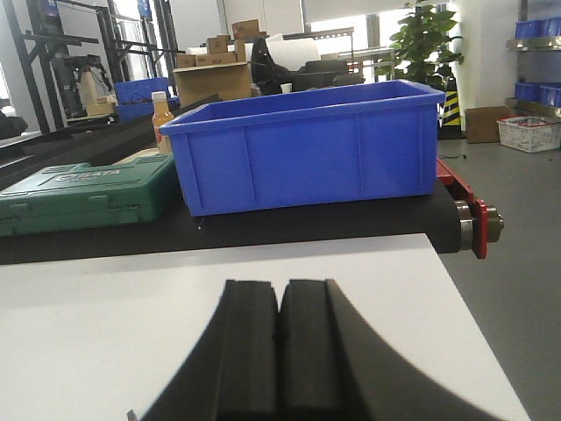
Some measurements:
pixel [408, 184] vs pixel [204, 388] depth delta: 67.3 centimeters
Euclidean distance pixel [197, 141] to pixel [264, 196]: 15.1 centimeters
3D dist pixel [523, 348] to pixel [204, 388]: 166.8 centimeters
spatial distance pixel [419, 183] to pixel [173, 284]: 43.7 centimeters
